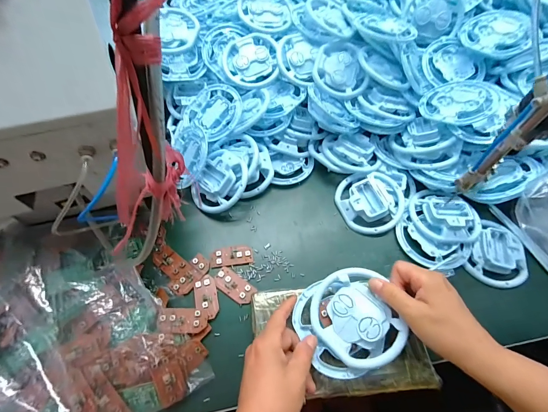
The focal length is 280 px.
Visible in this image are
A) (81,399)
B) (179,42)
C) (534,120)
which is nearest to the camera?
(534,120)

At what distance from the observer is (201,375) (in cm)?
34.0

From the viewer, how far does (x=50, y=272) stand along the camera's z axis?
32.1 cm

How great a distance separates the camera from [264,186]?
1.524 feet

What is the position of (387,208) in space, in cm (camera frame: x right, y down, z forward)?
(17.2, 0.3, 43.0)

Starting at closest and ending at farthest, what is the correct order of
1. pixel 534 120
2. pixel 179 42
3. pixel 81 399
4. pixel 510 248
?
pixel 534 120, pixel 81 399, pixel 510 248, pixel 179 42

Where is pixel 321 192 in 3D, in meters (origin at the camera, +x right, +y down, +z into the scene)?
(0.080, -0.022, 0.478)

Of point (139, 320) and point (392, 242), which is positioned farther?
point (392, 242)

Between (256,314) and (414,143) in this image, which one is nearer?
(256,314)

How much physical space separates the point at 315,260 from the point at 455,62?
1.386ft

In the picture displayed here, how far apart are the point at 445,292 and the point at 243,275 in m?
0.244

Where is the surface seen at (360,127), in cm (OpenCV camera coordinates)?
(14.9, -13.6, 49.2)

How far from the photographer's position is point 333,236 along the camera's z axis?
43.4 centimetres

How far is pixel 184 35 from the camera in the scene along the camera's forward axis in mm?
491

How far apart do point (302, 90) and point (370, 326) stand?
386mm

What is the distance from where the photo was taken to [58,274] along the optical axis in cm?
32.6

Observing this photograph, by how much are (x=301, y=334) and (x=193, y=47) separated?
1.602 ft

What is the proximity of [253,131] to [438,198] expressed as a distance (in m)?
0.315

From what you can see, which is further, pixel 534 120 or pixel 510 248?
pixel 510 248

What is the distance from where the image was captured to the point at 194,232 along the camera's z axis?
1.419 ft

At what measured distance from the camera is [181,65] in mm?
493

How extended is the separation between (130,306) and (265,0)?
552mm

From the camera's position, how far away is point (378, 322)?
12.17 inches
